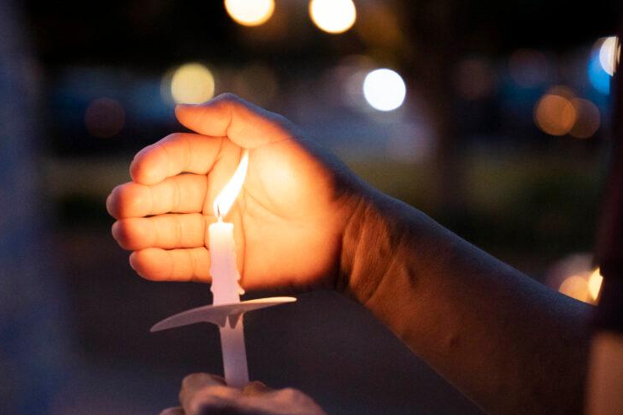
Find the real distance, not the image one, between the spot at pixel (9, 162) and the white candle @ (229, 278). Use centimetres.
21.1 centimeters
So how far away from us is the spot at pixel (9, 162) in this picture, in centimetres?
106.9 centimeters
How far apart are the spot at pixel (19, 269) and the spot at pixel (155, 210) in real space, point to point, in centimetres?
11.5 centimeters
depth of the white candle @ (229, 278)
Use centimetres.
96.9 centimeters
